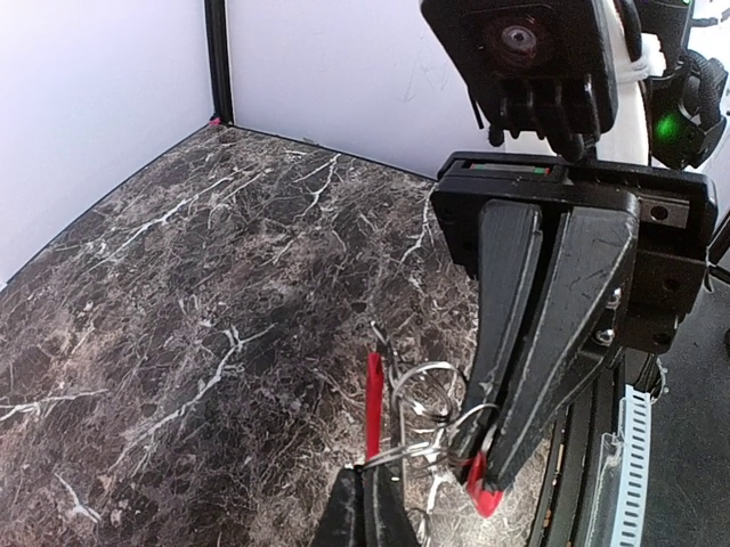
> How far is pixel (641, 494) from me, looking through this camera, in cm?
around 27.7cm
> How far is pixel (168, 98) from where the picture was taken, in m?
around 0.623m
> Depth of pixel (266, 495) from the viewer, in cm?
around 28.6cm
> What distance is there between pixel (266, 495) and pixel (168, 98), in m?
around 0.674m
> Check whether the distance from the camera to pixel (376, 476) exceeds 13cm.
no
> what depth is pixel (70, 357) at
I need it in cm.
around 35.0cm
